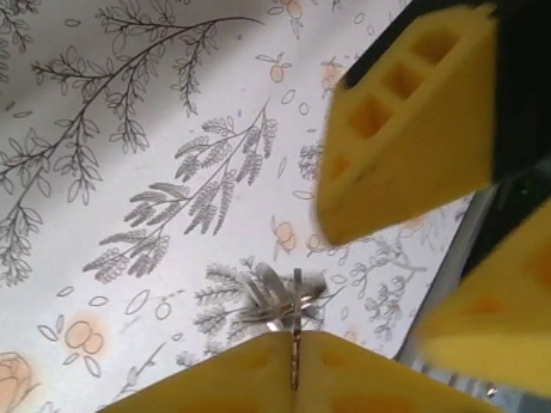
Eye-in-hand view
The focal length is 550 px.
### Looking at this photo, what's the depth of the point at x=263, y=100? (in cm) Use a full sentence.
Relative to the camera, the point at x=263, y=100 sits at a depth of 24.6 centimetres.

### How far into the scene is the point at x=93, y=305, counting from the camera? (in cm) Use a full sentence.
The estimated depth of the point at x=93, y=305 from the camera is 18.8 centimetres.

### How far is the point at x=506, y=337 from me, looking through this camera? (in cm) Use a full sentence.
The point at x=506, y=337 sits 9.5 centimetres from the camera.

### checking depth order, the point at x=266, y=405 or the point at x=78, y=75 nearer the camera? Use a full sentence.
Of the point at x=266, y=405 and the point at x=78, y=75, the shallower in depth is the point at x=266, y=405.

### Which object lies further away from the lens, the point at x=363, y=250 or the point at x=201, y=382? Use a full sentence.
Checking the point at x=363, y=250 against the point at x=201, y=382, the farther from the camera turns out to be the point at x=363, y=250.

